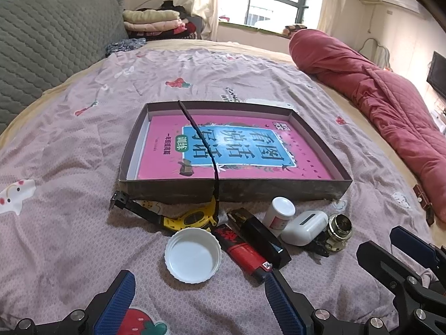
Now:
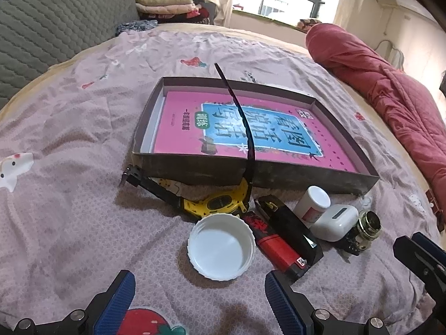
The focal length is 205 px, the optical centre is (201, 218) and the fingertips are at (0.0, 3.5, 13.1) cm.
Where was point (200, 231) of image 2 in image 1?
[176, 243]
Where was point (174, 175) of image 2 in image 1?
[155, 196]
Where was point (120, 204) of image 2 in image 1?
[111, 224]
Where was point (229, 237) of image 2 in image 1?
[201, 247]
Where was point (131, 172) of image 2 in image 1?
[118, 198]
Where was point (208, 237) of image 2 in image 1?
[182, 248]
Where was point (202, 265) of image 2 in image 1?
[178, 271]
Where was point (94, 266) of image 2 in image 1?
[91, 275]
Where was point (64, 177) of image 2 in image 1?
[63, 202]
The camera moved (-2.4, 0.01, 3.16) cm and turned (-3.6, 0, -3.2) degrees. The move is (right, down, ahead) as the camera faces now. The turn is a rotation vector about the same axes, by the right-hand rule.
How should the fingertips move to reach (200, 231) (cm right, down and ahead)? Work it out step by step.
In image 1: (176, 243)
Lens distortion: small
With the camera's turn undone = (176, 243) rotated by (3.6, 0, 3.2) degrees = (175, 229)
Shift in x = 175 - 200 = -25 px
Pixels from centre = 175 - 201 = -26 px
Depth = (focal length * move right - pixels from centre * move ahead) / shift = (205 * (-2.4) - (-26) * 3.16) / (-25) = (-492 - (-82.16)) / (-25) = -409.84 / (-25) = 16.4 cm
Right of the camera = (x - centre x) * depth / focal length = (200 - 201) * 16.4 / 205 = -0.1 cm
Down from the camera = (y - centre y) * depth / focal length = (231 - 218) * 16.4 / 205 = 1.0 cm
From the fingertips = (right, down, depth) - fingertips = (-0.1, 1.0, 16.4) - (0.0, 3.5, 13.1) = (-0.1, -2.5, 3.3) cm
Between the fingers? no
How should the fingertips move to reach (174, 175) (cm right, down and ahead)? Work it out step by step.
In image 1: (155, 196)
Lens distortion: small
With the camera's turn undone = (155, 196) rotated by (3.6, 0, 3.2) degrees = (156, 180)
Shift in x = 156 - 174 = -18 px
Pixels from centre = 156 - 201 = -45 px
Depth = (focal length * move right - pixels from centre * move ahead) / shift = (205 * (-2.4) - (-45) * 3.16) / (-18) = (-492 - (-142.2)) / (-18) = -349.8 / (-18) = 19.4 cm
Right of the camera = (x - centre x) * depth / focal length = (174 - 201) * 19.4 / 205 = -2.6 cm
Down from the camera = (y - centre y) * depth / focal length = (175 - 218) * 19.4 / 205 = -4.1 cm
From the fingertips = (right, down, depth) - fingertips = (-2.6, -4.1, 19.4) - (0.0, 3.5, 13.1) = (-2.6, -7.6, 6.3) cm
Between the fingers? no
